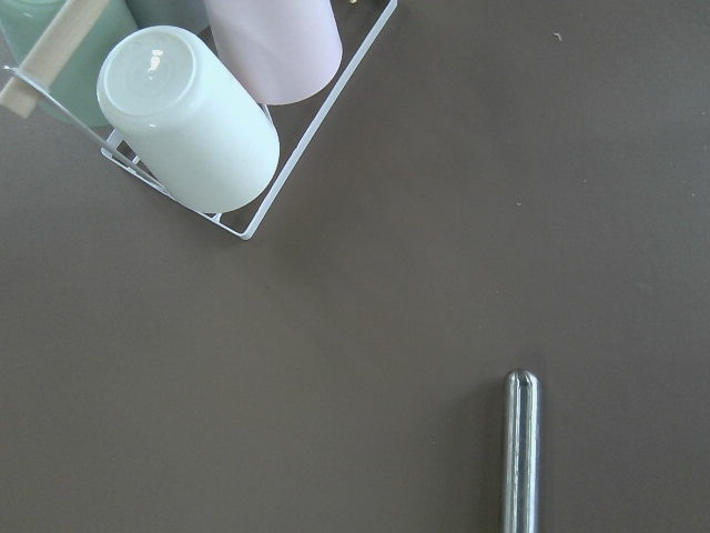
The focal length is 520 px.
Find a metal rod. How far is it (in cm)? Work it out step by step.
Position in the image: (521, 455)
Edge pixels: (504, 451), (539, 451)
Apparent size = 539 − 504 = 35 px
True size ≈ 2.3 cm
Distance from the camera = focal length × true size / apparent size = 520 × 2.3 / 35 = 34.2 cm
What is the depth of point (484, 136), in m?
0.390
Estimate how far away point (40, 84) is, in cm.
22.5
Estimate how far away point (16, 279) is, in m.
0.391
